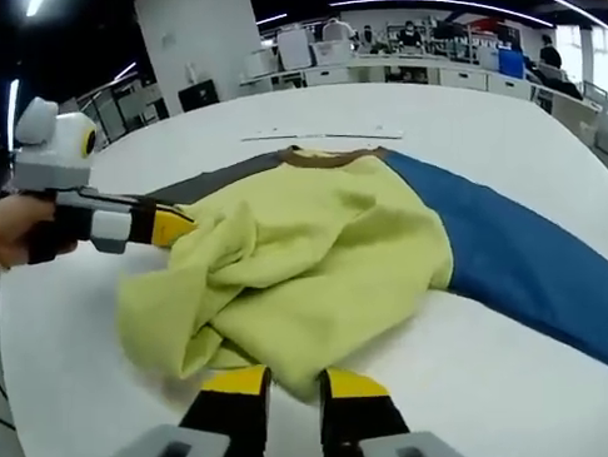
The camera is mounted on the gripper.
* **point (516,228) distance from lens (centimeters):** 17.6
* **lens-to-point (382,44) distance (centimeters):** 417.0
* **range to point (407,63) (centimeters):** 188.5
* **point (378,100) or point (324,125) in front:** point (324,125)
